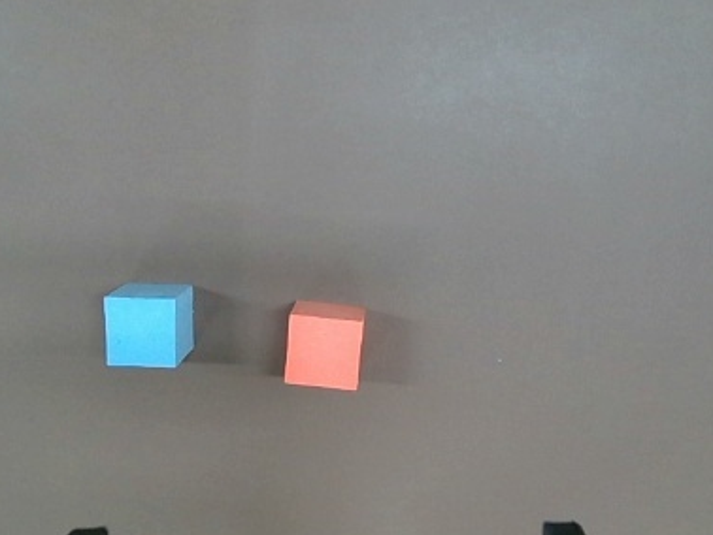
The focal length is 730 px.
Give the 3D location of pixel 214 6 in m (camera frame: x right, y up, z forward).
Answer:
(-0.120, 0.221, 0.621)

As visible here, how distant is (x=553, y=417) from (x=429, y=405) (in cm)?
11.7

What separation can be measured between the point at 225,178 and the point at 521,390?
330 millimetres

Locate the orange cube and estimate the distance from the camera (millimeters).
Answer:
(323, 343), 606 millimeters

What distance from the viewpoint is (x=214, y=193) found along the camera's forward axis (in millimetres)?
647

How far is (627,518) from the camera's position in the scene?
2.255ft

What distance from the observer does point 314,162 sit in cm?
64.0

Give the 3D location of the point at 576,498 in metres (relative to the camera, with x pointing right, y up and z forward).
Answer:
(0.209, -0.220, 0.685)

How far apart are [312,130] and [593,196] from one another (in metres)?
0.253

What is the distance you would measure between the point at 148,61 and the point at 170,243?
0.159 m

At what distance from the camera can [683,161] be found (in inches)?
24.85

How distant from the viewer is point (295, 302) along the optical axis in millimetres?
660

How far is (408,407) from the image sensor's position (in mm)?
675

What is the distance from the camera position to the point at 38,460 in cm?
69.2

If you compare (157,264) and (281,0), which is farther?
(157,264)

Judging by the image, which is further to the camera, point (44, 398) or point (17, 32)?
point (44, 398)

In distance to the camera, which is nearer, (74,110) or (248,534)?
(74,110)

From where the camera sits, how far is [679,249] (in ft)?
2.113
